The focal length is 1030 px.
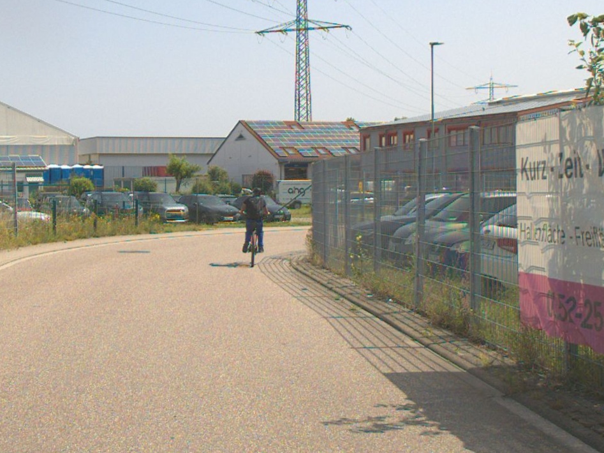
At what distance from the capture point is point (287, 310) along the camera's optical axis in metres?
13.4

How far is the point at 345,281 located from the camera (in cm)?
1742

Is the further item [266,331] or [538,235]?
[266,331]

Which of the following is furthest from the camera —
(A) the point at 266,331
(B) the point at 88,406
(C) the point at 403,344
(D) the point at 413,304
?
(D) the point at 413,304

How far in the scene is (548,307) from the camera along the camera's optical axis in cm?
880

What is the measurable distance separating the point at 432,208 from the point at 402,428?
6.10m

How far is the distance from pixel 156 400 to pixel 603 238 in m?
3.44

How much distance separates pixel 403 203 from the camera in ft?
46.7

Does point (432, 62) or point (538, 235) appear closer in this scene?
point (538, 235)

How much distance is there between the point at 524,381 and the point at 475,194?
291 cm

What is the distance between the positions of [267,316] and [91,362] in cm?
385

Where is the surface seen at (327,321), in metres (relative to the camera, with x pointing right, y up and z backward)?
(0.29, -1.06, -12.26)

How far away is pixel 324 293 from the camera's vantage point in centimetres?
1558

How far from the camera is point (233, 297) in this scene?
48.5 feet

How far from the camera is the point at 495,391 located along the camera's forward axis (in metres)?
8.21

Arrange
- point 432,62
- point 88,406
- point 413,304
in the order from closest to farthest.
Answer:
point 88,406
point 413,304
point 432,62

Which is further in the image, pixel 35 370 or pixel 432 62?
pixel 432 62

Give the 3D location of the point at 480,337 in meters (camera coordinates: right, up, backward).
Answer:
(1.78, -1.06, -10.63)

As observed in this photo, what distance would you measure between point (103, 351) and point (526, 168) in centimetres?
418

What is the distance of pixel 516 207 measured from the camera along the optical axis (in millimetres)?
9645

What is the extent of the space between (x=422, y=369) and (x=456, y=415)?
1.77 meters

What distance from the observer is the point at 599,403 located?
760 centimetres

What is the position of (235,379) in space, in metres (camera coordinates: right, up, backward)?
(-0.53, -1.17, -8.29)
